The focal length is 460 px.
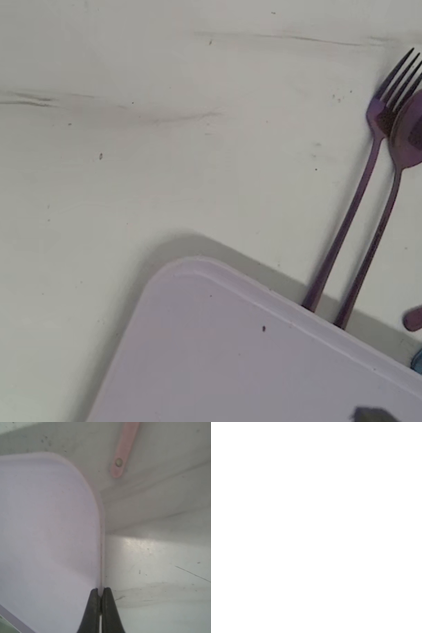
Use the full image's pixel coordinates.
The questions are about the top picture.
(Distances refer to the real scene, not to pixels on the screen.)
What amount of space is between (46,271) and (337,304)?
0.622ft

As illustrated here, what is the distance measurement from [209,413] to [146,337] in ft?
0.176

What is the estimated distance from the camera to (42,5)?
0.781 feet

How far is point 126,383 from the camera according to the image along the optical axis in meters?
0.254

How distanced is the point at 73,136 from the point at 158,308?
0.333 ft

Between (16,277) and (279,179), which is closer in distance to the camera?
(16,277)

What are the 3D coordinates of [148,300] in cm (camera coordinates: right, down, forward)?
(-3.6, 4.6, 26.4)

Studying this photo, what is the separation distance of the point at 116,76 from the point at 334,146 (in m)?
0.156

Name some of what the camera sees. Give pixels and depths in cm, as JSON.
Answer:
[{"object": "slim purple metal fork", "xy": [374, 156], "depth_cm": 35.0}]

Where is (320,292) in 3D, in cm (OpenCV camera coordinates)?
(6.3, 4.6, 32.1)

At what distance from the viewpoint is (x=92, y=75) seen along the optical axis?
0.827ft

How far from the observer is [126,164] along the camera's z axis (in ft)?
0.855

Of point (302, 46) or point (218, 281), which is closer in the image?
point (218, 281)

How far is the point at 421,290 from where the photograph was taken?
370 millimetres

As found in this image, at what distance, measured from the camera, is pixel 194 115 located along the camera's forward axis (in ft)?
0.935

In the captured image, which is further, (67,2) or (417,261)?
(417,261)

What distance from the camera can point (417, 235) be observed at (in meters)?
0.372

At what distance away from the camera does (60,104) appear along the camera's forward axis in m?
0.241
